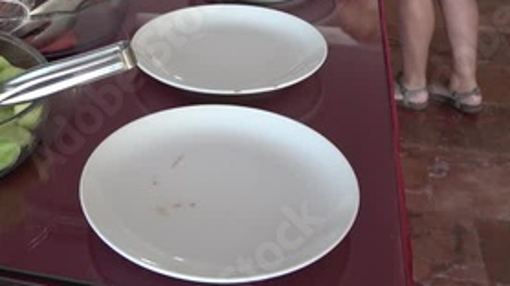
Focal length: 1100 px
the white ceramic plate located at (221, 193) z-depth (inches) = 43.1
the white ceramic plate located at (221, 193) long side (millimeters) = 270
